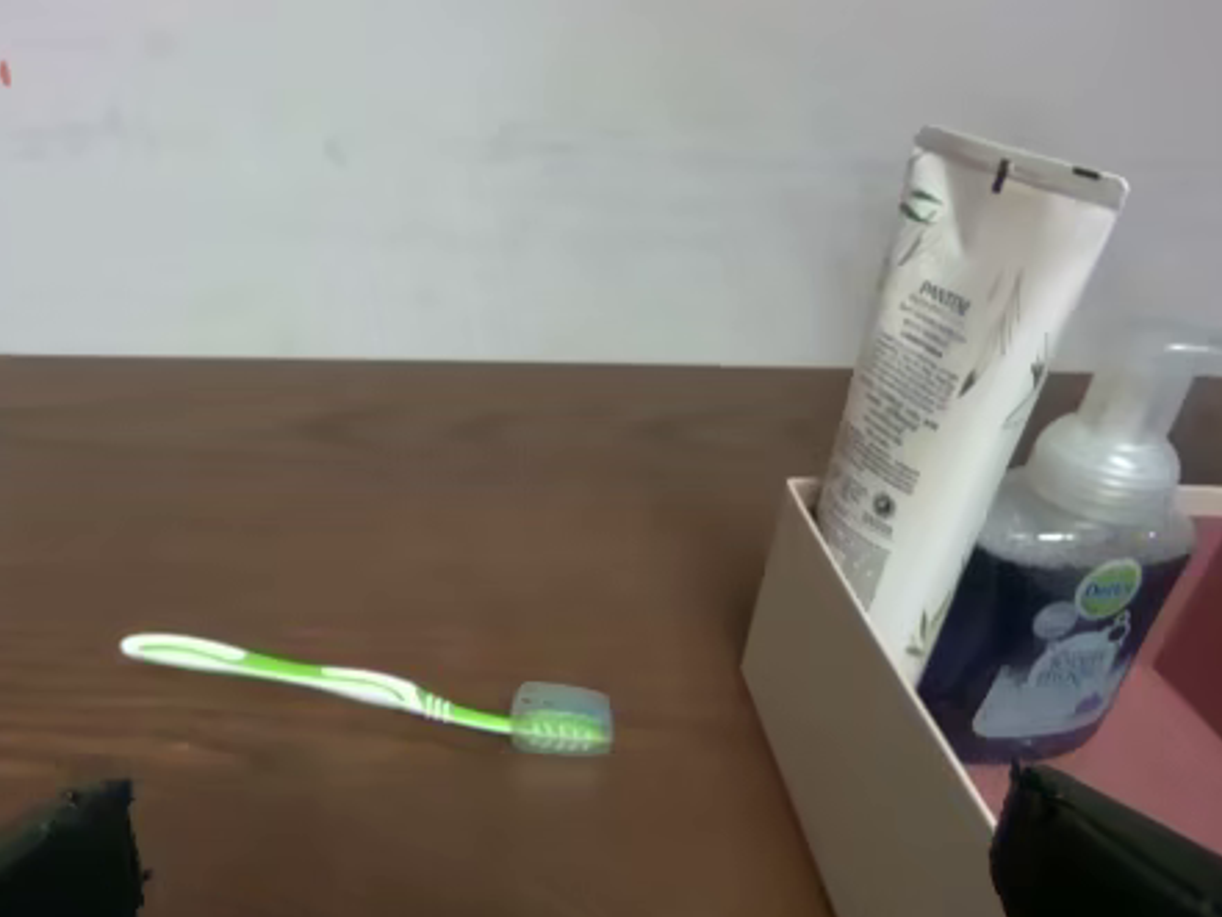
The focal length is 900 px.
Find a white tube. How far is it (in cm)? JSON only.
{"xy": [1007, 211], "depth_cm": 23.6}
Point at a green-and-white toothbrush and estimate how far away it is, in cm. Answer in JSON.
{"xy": [558, 724], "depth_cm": 31.9}
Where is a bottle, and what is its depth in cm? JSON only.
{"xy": [1087, 536], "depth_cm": 28.1}
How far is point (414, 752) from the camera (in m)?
0.320
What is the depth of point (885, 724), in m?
0.241
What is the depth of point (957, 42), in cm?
54.4
